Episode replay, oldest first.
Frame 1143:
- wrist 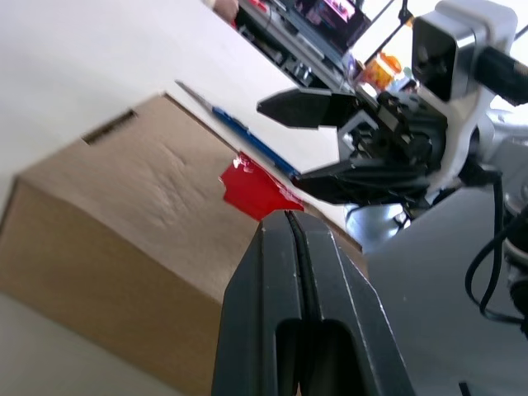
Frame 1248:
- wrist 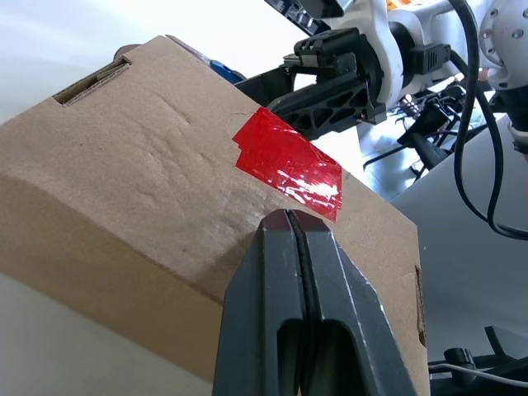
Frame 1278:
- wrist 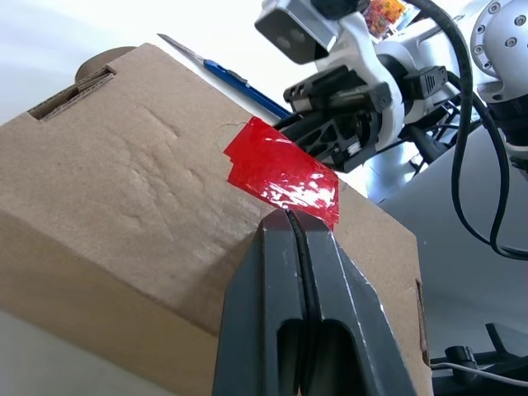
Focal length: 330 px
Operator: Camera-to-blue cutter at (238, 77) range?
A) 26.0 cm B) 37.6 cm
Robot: B
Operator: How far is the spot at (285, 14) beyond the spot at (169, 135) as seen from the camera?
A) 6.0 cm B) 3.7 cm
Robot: A
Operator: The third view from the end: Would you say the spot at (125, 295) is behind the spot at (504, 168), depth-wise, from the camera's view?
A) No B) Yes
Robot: A
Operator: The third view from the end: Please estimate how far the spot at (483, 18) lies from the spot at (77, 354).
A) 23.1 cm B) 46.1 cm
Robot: A
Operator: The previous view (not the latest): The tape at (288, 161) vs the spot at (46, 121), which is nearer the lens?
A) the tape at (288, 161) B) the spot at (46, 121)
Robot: B
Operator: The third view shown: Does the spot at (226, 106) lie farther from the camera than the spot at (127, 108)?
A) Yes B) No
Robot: A
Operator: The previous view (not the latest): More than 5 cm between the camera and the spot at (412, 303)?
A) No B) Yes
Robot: B
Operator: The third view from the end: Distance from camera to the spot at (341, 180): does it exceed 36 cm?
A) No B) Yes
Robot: A
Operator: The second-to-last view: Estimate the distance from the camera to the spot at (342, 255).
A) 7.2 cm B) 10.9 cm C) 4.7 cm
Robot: A
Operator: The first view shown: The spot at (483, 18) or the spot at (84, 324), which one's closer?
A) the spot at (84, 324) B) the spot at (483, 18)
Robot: A
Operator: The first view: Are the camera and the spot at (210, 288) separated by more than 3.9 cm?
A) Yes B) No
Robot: A
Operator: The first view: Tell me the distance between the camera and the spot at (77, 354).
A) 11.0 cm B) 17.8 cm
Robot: A
